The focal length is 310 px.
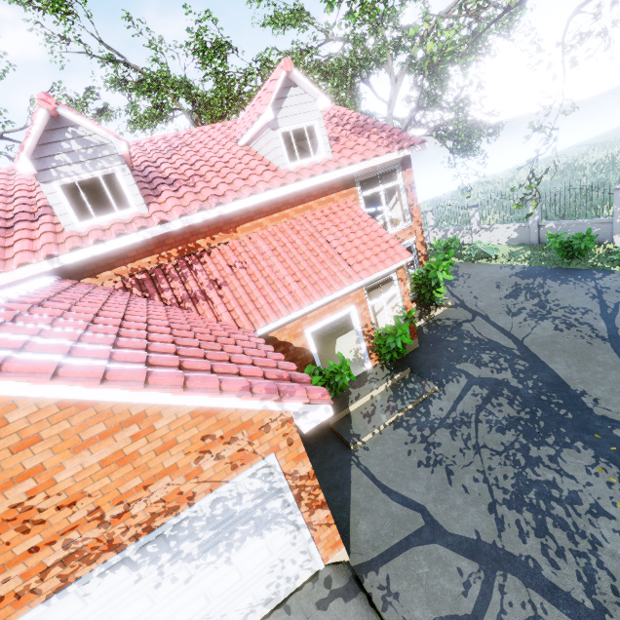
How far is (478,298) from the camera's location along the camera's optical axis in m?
12.9

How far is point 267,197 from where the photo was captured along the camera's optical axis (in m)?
9.06

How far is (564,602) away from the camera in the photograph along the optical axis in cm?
422

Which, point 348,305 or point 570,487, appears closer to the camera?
point 570,487

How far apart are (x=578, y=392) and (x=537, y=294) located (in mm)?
5665

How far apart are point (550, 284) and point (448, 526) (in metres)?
10.8

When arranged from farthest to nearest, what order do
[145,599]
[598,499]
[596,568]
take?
1. [598,499]
2. [596,568]
3. [145,599]

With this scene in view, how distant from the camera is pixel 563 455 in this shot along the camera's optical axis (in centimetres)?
601

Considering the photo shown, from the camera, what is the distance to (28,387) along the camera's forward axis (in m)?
2.74

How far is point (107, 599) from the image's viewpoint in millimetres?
3793

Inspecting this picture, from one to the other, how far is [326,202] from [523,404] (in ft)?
26.6

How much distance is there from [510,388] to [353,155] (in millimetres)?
8401

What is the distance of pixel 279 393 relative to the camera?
4.02m

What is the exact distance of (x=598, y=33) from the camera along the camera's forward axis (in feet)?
19.0

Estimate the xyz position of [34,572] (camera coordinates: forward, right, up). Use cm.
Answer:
(328, -289, -275)

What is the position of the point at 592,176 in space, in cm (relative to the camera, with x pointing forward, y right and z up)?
(2222, 2018, 953)

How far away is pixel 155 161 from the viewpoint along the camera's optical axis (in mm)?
10514

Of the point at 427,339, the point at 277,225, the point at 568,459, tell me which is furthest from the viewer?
the point at 427,339

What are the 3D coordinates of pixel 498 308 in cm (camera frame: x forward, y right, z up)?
(1169, 709, 6)

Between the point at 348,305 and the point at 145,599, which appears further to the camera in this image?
the point at 348,305

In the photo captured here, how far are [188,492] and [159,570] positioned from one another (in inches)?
45.9

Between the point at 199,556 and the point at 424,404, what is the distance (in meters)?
6.21

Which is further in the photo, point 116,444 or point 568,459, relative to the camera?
point 568,459
